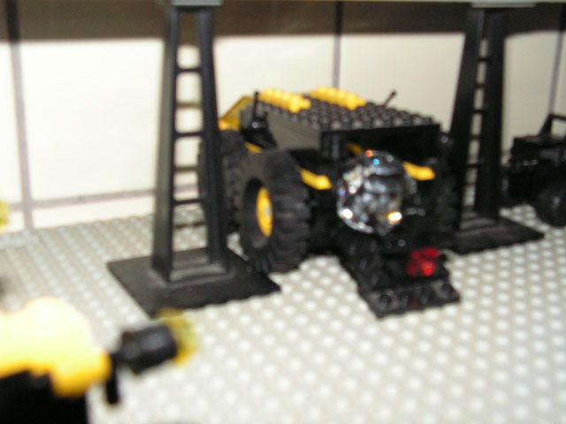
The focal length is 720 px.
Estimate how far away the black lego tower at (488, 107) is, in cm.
31.0
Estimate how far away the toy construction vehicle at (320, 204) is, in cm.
28.9
